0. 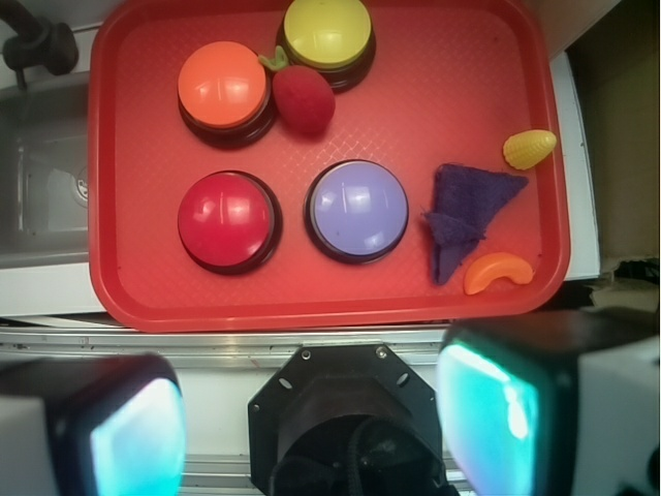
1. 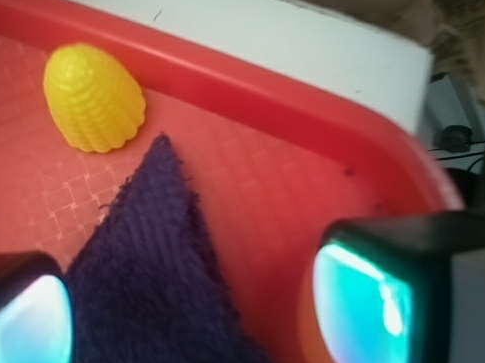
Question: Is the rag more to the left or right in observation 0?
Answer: right

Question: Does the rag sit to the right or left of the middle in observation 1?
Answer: left

